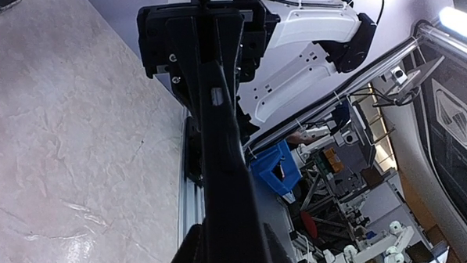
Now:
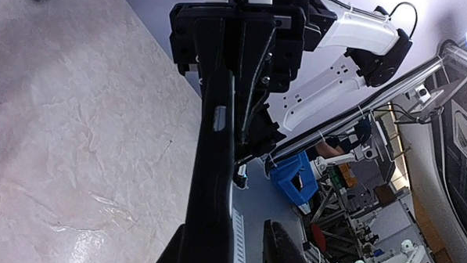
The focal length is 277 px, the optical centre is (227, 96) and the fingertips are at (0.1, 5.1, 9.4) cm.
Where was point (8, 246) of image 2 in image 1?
out of view
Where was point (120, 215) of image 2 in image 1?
[93, 220]
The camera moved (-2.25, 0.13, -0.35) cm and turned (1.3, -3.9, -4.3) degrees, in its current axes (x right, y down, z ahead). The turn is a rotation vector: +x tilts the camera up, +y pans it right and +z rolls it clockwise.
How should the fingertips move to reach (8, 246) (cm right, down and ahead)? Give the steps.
In image 1: out of view, so can't triangulate
Depth by eye ≈ 14.1 cm
Right of the camera ≈ -16.5 cm
Down from the camera ≈ 11.3 cm
From the fingertips = (right, down, depth) − fingertips = (-16.5, 11.3, 14.1) − (0.1, 5.1, 9.4) = (-16.6, 6.2, 4.7) cm
Between the fingers? no
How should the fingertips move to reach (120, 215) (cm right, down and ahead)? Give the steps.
In image 1: (93, 220)
Lens distortion: too large to triangulate
Depth by eye ≈ 27.0 cm
Right of the camera ≈ -11.7 cm
Down from the camera ≈ 13.1 cm
From the fingertips = (right, down, depth) − fingertips = (-11.7, 13.1, 27.0) − (0.1, 5.1, 9.4) = (-11.8, 8.0, 17.6) cm
Between the fingers? no
